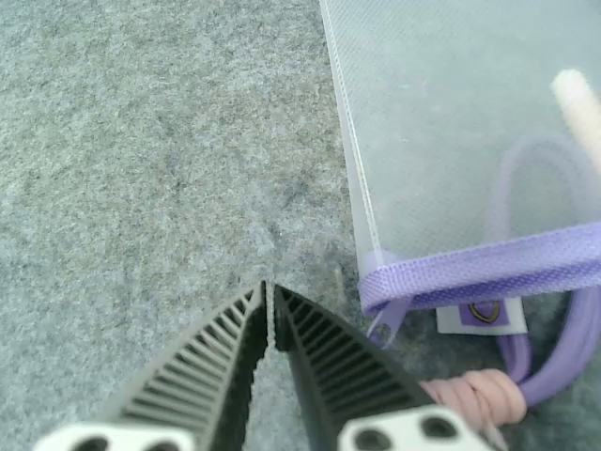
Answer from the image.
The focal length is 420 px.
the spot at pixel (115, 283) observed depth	177 millimeters.
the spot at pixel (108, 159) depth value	200 millimeters.
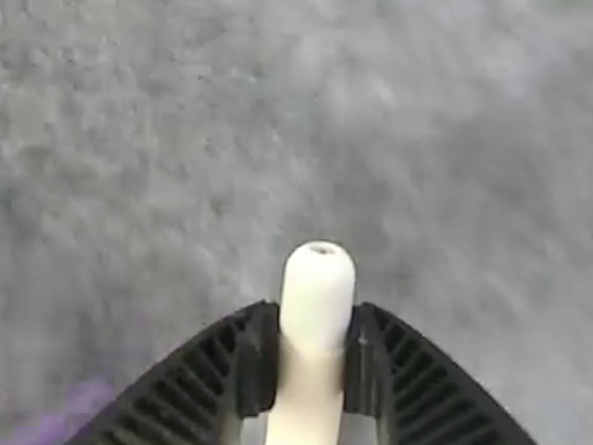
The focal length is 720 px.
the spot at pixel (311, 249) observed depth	122 millimeters.
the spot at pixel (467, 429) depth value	98 millimeters.
